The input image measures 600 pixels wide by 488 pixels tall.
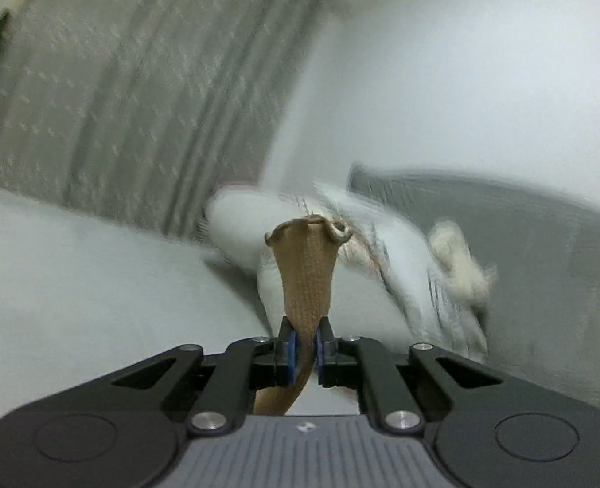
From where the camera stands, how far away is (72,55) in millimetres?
1535

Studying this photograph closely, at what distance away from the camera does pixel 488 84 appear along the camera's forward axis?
1201mm

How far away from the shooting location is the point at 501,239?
0.957 meters

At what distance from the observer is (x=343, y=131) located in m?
2.088

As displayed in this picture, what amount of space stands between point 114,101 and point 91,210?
2.439ft

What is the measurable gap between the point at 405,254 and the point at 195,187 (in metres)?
1.820

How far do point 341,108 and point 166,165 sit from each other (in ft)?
4.186

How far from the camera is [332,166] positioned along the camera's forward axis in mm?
2162

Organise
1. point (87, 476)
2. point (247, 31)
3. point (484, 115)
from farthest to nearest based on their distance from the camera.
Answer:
1. point (247, 31)
2. point (484, 115)
3. point (87, 476)

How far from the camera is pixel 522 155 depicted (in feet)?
3.388

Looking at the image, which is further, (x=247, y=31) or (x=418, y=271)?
(x=247, y=31)

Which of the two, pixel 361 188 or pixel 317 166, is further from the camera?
pixel 317 166

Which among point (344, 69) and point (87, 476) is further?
point (344, 69)

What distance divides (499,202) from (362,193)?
756mm

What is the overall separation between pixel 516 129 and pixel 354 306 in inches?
41.83

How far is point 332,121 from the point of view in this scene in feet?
7.268

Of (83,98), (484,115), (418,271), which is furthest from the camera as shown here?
(83,98)

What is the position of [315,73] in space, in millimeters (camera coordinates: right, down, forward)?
(123, -1425, 2492)

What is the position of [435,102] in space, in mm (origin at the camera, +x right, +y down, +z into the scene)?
(687, -722, 1464)

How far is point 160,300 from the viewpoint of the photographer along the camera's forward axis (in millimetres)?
667

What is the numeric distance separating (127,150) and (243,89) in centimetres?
93.8

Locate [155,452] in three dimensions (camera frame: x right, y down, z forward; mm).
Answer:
(-26, 38, 47)

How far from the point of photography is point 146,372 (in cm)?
7.9
